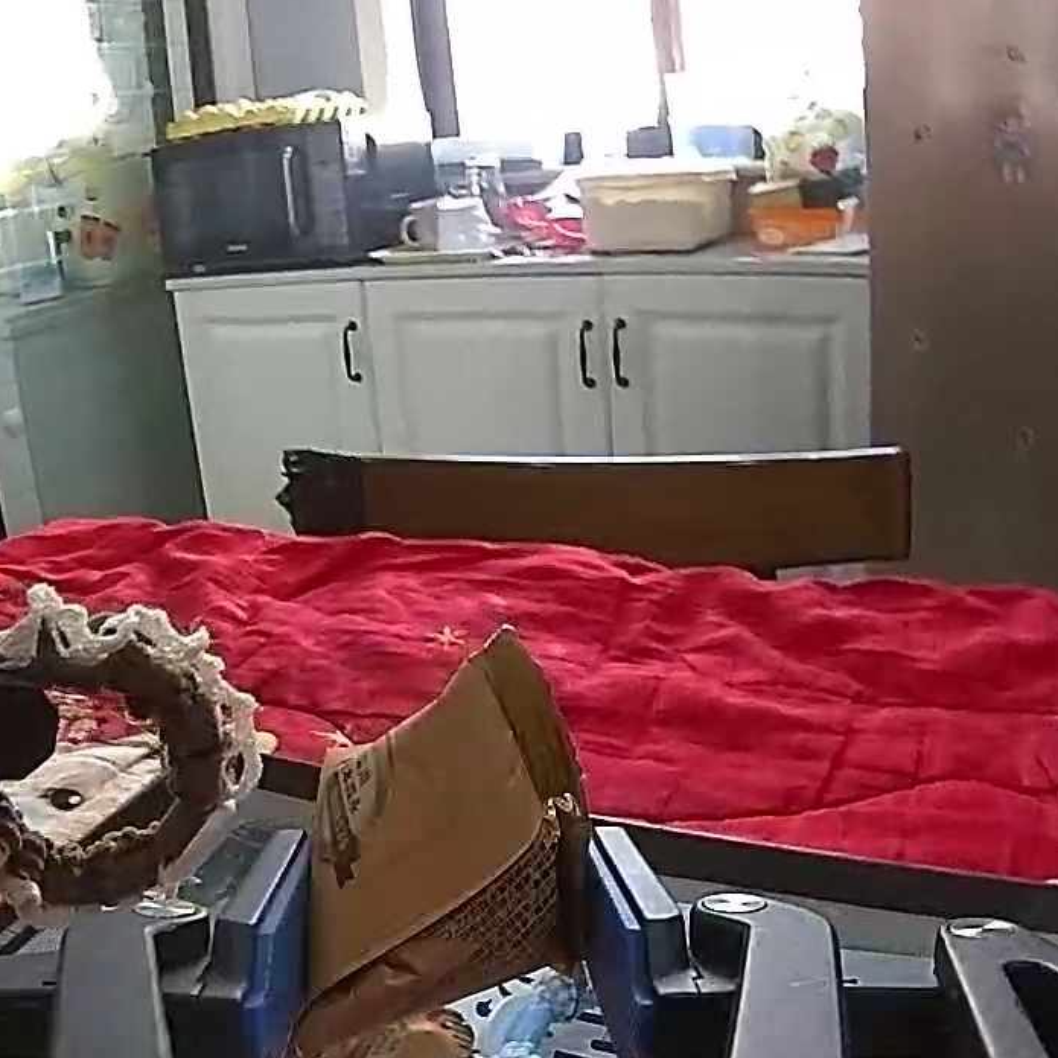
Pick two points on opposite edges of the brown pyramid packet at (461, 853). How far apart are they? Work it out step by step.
Actual size ≈ 3.1 cm
Edges: (314, 838), (577, 865)
Size in the image = √((577 − 314)² + (865 − 838)²) = 264 px
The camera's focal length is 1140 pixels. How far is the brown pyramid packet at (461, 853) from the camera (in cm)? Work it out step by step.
Distance = focal length × actual size / size in the image = 1140 × 3.1 / 264 = 13.4 cm
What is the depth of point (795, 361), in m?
1.679
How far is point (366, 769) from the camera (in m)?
0.135
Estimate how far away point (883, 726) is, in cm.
43.1
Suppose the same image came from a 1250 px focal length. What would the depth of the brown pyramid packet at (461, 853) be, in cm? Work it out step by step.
Distance = focal length × actual size / size in the image = 1250 × 3.1 / 264 = 14.7 cm
